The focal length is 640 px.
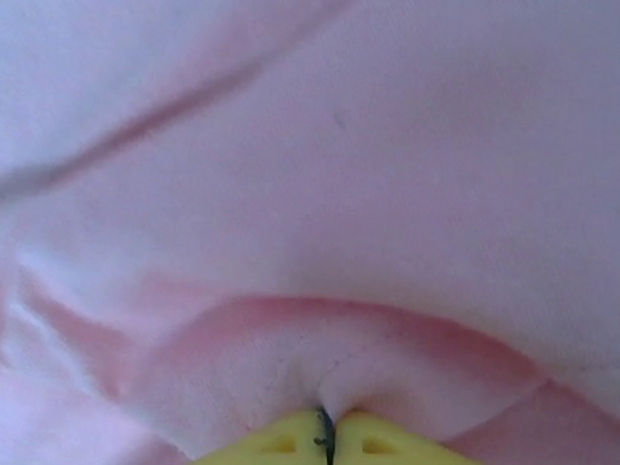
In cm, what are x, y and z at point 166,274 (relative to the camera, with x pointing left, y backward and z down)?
(2.8, -12.7, 0.8)

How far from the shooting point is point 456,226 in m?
0.12

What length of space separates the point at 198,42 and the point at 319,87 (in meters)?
0.03

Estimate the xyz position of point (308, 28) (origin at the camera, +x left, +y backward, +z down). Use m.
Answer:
(0.000, -0.121, -0.039)

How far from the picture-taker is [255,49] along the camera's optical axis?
0.12 m

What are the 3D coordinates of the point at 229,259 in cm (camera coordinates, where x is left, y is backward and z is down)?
(1.6, -12.4, 0.5)

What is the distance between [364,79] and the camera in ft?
0.39

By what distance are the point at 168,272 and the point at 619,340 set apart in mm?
85

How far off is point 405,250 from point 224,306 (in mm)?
37

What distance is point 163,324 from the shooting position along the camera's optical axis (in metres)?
0.13

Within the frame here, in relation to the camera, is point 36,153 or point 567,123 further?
point 36,153

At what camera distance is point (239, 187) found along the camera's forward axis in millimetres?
125

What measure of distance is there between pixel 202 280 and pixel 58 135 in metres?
0.04

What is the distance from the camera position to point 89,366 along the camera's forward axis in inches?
5.19

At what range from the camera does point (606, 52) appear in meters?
0.11

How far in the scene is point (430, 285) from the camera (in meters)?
0.12

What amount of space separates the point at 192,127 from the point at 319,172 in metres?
0.03

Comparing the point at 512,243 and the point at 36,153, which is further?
the point at 36,153

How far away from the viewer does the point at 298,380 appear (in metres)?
0.12
